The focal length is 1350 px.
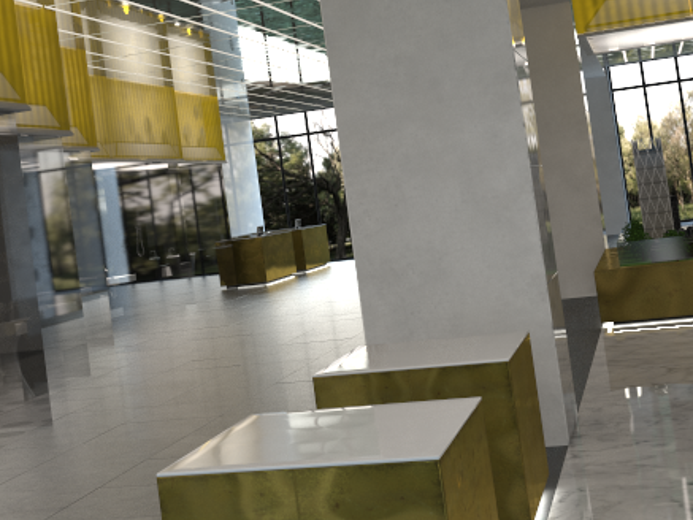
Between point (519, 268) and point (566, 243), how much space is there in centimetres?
1379

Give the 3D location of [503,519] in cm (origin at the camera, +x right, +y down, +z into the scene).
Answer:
(95, 162, 886)

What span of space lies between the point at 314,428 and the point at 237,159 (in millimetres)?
43838

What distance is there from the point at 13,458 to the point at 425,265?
519cm

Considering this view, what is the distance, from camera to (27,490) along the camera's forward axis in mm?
12333

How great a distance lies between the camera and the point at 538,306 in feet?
38.7

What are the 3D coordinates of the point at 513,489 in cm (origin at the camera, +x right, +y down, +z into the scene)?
(101, 143, 883)

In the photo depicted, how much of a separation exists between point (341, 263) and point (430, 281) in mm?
37799

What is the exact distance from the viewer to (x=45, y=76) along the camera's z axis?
20.7m

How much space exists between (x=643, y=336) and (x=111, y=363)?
9.10 meters

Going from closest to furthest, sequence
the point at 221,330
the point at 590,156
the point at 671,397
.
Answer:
1. the point at 671,397
2. the point at 590,156
3. the point at 221,330

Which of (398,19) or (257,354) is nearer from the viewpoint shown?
(398,19)

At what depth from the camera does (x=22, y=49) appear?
19961 millimetres

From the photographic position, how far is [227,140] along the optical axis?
162 feet

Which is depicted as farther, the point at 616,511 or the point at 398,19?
the point at 398,19

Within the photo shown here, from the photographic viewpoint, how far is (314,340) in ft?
75.8

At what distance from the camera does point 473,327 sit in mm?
11917

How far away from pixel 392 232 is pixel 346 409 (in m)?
4.73

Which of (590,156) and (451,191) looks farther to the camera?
(590,156)

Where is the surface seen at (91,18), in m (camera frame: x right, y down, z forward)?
(-4.38, -4.15, 22.70)

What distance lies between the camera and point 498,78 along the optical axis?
11718 millimetres

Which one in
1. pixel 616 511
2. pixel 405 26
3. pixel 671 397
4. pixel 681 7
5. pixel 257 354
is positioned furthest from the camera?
pixel 257 354

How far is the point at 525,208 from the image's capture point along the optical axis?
11749 millimetres
